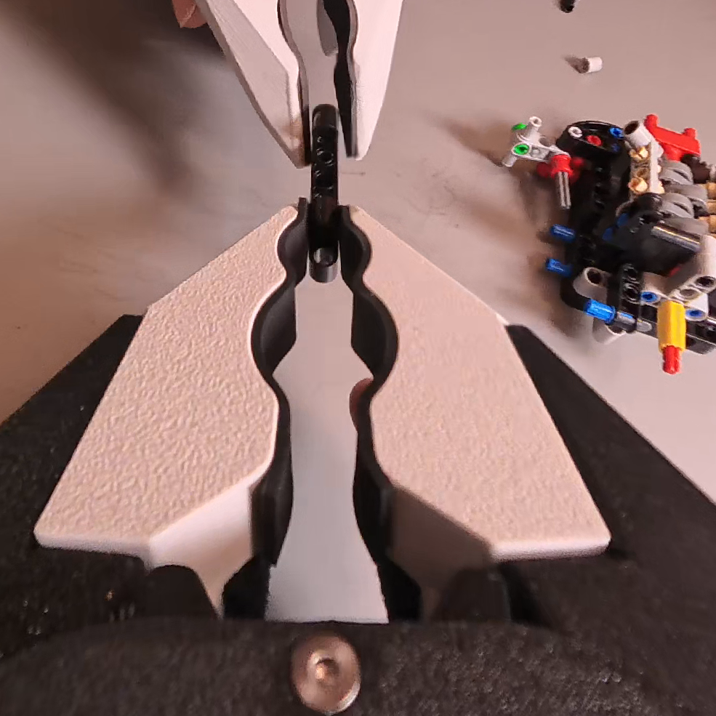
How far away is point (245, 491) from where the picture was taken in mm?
72

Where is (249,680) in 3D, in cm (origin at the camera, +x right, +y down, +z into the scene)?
(-0.9, 2.6, 5.4)

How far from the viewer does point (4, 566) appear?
0.063 meters

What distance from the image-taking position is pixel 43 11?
0.708 ft

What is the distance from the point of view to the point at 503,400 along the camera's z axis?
0.275ft

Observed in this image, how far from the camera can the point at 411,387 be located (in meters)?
0.085

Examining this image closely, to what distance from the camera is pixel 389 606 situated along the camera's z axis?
0.530 ft

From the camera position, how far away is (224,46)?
0.151 metres

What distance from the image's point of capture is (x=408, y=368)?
3.46 inches

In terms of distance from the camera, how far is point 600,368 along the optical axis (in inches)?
8.10

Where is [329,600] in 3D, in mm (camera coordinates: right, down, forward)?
(-8, 59, 159)
